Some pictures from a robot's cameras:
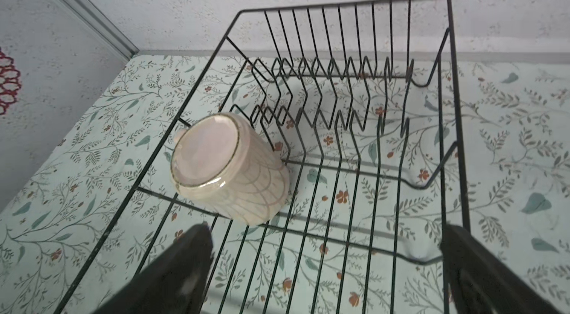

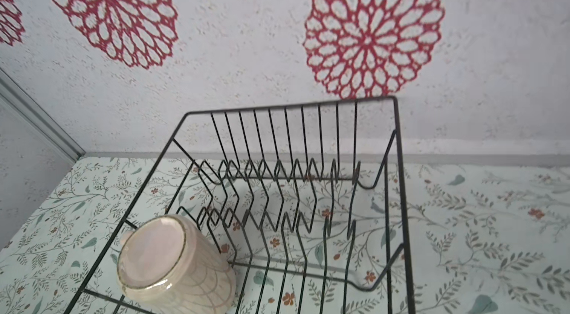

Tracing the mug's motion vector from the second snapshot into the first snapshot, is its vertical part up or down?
up
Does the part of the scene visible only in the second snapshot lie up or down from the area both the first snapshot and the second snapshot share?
up
